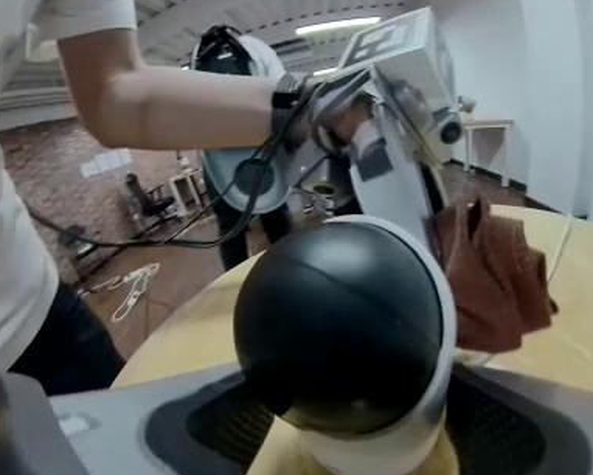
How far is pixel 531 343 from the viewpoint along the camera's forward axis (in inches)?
4.28

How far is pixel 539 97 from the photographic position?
40.44 inches

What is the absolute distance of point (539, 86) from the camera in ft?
3.25

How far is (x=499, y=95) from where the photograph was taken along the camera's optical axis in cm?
169.4

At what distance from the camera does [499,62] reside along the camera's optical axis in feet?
4.97

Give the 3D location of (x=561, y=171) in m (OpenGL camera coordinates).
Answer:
(1.862, 0.539, -0.998)

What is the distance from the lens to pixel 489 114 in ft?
6.39

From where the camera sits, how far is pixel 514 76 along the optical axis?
137.8 centimetres

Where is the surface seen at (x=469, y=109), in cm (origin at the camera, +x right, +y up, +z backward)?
(194.0, 158.0, -209.4)

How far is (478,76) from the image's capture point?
1921mm

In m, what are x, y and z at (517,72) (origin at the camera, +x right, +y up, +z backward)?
(1.927, 1.634, -1.316)

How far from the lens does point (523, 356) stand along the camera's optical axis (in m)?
0.10
